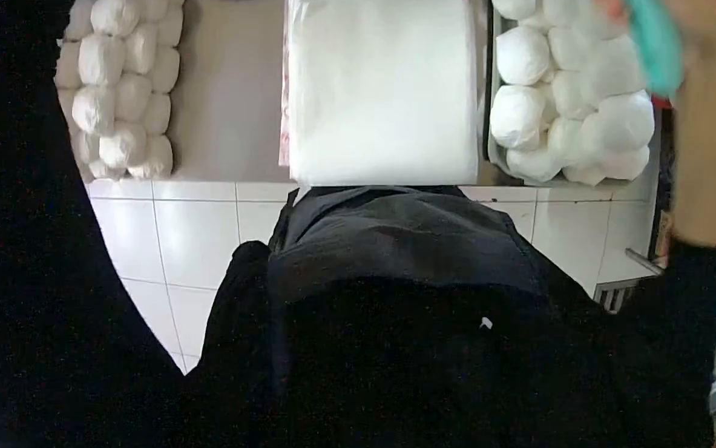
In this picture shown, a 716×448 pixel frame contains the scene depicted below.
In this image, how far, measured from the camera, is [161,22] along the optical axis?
1.381 feet

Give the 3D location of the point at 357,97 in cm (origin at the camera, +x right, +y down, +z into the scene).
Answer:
(0.0, -17.5, 49.6)

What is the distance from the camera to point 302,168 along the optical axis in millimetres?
523

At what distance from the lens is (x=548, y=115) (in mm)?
444

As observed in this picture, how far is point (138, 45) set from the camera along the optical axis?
1.314 ft

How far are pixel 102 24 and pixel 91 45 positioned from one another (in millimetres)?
34

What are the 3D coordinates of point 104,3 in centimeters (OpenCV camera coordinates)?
(-34.6, -28.9, 35.0)

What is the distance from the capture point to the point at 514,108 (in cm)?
43.5

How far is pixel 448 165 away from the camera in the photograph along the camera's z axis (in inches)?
20.07

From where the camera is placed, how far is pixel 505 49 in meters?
0.435

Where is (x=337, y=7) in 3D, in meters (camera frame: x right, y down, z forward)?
(-0.028, -0.301, 0.458)

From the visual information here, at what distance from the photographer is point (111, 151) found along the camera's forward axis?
0.448m

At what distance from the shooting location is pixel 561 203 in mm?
1359
